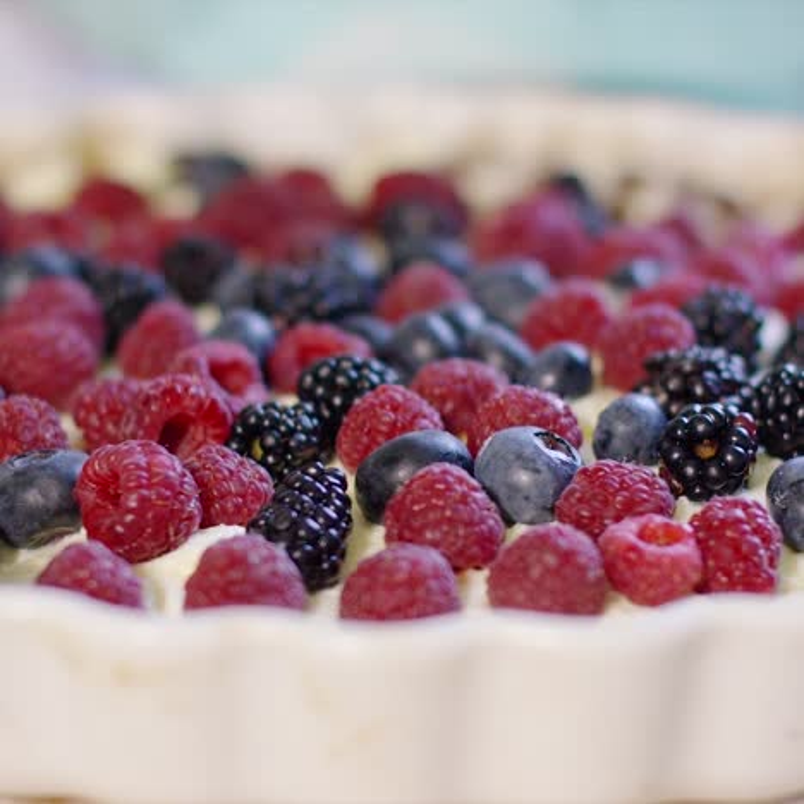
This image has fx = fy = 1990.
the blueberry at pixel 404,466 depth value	0.323 meters
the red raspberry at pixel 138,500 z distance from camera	0.310 meters
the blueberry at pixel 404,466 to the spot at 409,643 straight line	0.055 meters
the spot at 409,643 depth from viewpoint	0.273 meters
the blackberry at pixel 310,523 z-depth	0.308 meters
